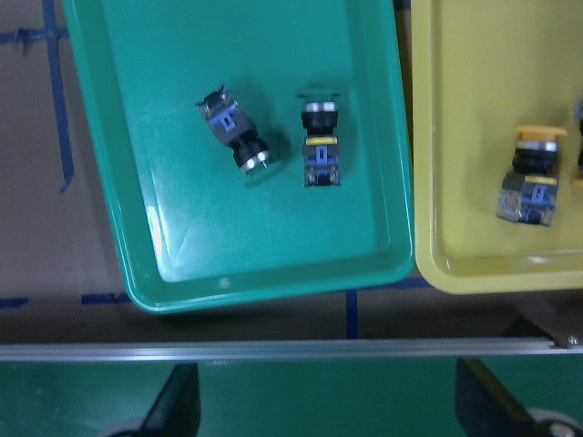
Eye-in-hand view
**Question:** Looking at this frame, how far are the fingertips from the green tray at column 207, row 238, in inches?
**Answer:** 9.3 in

